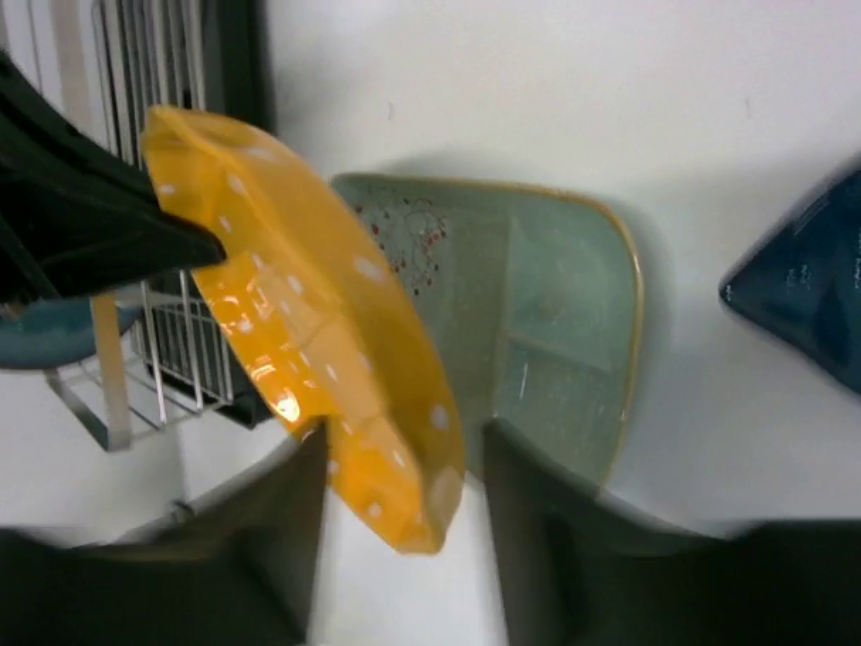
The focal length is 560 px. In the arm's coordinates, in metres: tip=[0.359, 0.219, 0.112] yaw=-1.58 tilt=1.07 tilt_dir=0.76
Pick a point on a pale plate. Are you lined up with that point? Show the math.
Pale plate: pixel (549, 327)
Spot straight below the gripper: (623, 373)
Gap right in the picture: about -0.039 m
Gap up in the picture: about 0.013 m
Picture right, in the arm's axes = (cos(yaw), sin(yaw)) = (cos(-1.58), sin(-1.58)) = (-0.009, -1.000)
Picture up, in the arm's axes = (-sin(yaw), cos(yaw)) = (1.000, -0.009)
Move = gap right * picture right + gap up * picture up = -0.039 * (-0.009, -1.000) + 0.013 * (1.000, -0.009) = (0.013, 0.039) m
Goal = tip + move = (0.359, 0.219) + (0.013, 0.039) = (0.372, 0.258) m
Distance to move = sqrt(0.013^2 + 0.039^2) = 0.041 m
Lined up (within 0.02 m)? 0.041 >= 0.02, so no
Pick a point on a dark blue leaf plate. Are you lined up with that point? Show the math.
Dark blue leaf plate: pixel (804, 284)
Spot straight below the gripper: (623, 373)
Gap right in the picture: about 0.060 m
Gap up in the picture: about 0.037 m
Picture right, in the arm's axes = (cos(yaw), sin(yaw)) = (cos(-1.58), sin(-1.58)) = (-0.009, -1.000)
Picture up, in the arm's axes = (-sin(yaw), cos(yaw)) = (1.000, -0.009)
Move = gap right * picture right + gap up * picture up = 0.060 * (-0.009, -1.000) + 0.037 * (1.000, -0.009) = (0.036, -0.060) m
Goal = tip + move = (0.359, 0.219) + (0.036, -0.060) = (0.395, 0.159) m
Distance to move = sqrt(0.036^2 + (-0.060)^2) = 0.070 m
Lined up (within 0.02 m)? 0.070 >= 0.02, so no
